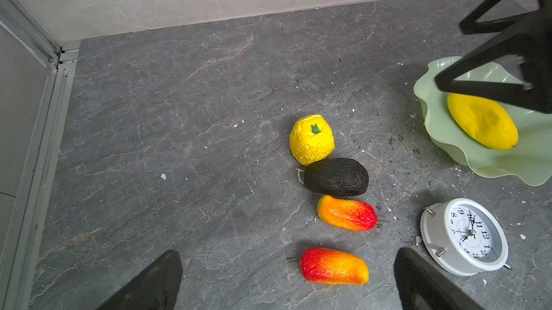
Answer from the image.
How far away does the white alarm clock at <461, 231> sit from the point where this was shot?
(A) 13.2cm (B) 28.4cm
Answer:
B
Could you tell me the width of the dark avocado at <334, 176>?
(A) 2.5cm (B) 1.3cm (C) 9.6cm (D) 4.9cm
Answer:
D
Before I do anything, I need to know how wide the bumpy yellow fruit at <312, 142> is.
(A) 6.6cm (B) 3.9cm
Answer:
A
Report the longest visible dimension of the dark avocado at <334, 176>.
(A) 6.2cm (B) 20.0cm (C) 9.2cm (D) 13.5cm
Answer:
C
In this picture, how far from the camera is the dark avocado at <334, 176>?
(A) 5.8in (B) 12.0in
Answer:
B
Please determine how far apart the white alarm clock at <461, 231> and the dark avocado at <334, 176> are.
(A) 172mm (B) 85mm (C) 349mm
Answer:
A
